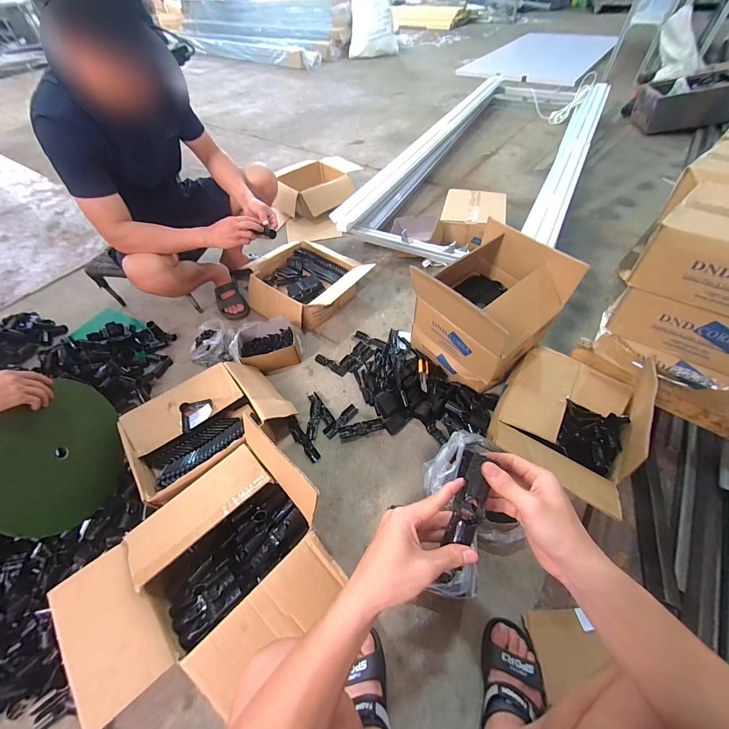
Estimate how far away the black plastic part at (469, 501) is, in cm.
38.3
